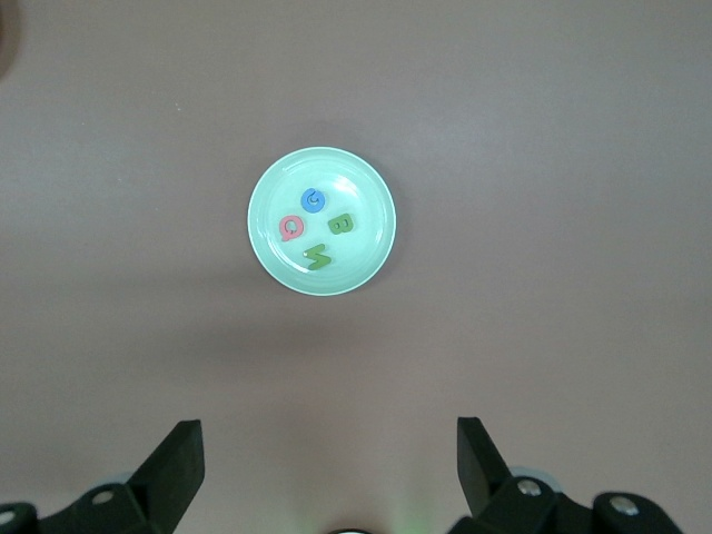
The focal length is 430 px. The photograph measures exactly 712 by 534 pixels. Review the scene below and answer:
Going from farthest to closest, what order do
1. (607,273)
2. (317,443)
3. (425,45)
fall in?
(317,443), (607,273), (425,45)

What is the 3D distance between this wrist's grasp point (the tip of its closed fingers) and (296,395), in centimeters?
50.3

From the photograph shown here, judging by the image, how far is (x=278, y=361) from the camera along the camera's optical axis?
24.99 inches

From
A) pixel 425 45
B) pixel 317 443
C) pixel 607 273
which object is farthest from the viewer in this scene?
pixel 317 443

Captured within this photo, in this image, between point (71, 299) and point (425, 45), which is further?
point (71, 299)

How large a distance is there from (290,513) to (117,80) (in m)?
0.68

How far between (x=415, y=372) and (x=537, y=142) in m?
0.36

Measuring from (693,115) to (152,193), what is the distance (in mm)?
737

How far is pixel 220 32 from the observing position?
0.56m

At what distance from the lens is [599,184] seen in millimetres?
581

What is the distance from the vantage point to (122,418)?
656 millimetres

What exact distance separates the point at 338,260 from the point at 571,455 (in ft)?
1.51

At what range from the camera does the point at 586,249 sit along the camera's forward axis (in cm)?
59.7

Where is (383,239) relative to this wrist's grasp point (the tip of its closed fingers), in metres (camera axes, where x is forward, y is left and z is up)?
(0.422, -0.044, 0.099)

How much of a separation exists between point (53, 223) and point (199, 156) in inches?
9.27

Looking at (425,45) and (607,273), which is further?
(607,273)

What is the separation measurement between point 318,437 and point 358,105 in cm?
48.6

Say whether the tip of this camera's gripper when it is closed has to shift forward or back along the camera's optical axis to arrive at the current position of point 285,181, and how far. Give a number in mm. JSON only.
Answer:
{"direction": "forward", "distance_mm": 423}

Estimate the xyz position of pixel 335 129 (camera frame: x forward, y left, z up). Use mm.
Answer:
(579, 31, 187)

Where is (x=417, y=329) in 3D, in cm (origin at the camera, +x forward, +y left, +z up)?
(62.2, -8.5, -8.8)

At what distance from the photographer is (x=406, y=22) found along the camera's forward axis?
0.55 metres

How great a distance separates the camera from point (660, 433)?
63.8 cm

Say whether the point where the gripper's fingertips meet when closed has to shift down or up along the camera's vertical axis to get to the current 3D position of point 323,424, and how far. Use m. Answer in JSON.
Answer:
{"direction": "down", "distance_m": 0.175}

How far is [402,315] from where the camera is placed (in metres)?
0.62

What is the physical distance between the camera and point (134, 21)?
0.56m

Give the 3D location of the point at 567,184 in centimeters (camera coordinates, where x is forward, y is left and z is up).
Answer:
(58.3, -28.5, 11.5)

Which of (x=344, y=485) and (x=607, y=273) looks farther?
(x=344, y=485)
